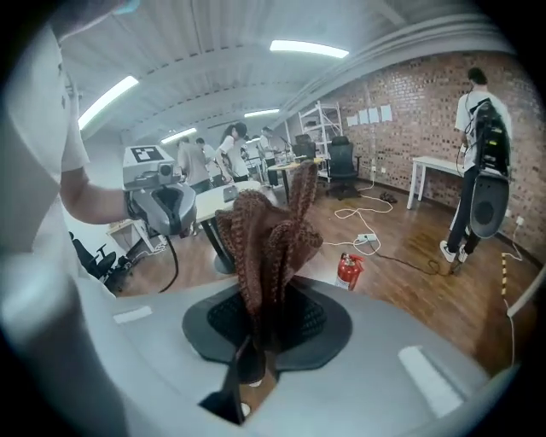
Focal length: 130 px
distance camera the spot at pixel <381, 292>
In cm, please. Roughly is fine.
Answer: The camera sees the spot at pixel <381, 292> at a depth of 62 cm.
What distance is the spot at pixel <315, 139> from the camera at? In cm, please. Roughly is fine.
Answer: The spot at pixel <315, 139> appears at a camera distance of 285 cm.
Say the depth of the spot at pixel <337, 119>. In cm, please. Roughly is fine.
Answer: From the viewpoint of this photo, the spot at pixel <337, 119> is 236 cm away.
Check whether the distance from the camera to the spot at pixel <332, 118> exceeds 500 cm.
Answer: No
